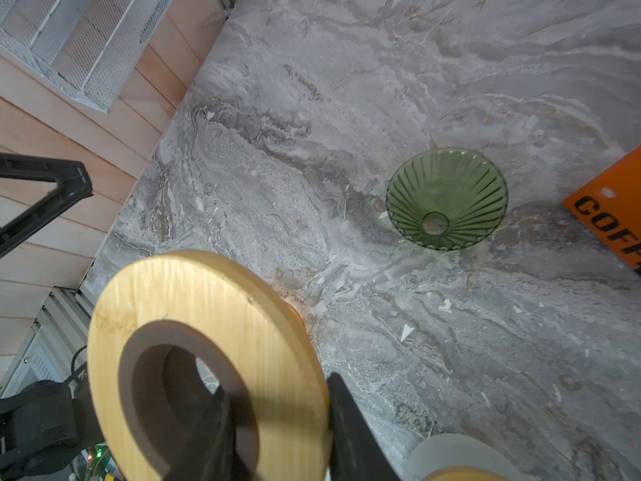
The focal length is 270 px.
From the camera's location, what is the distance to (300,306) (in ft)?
1.160

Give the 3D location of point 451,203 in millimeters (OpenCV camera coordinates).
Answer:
(134, -36, 306)

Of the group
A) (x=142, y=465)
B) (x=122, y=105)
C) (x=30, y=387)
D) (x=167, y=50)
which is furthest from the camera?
(x=167, y=50)

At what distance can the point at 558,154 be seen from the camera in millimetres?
327

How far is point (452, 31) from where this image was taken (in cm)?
40.4

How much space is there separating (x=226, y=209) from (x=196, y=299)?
1.238 feet

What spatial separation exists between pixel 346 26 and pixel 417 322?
1.490 ft

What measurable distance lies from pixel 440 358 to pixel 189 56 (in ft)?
2.443

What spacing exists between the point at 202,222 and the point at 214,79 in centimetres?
30.0

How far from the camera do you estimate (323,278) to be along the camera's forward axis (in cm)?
35.6

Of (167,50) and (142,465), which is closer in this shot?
(142,465)

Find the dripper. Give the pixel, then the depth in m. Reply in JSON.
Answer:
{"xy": [446, 200], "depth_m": 0.308}

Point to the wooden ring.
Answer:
(205, 291)

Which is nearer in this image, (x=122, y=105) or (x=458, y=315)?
(x=458, y=315)

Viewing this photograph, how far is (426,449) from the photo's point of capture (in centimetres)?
27.7

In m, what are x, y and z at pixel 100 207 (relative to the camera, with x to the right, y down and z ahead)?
(-0.492, -0.068, 0.533)

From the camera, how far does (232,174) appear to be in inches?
17.55

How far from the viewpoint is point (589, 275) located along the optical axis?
0.291 meters

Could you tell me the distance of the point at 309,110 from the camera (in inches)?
17.21
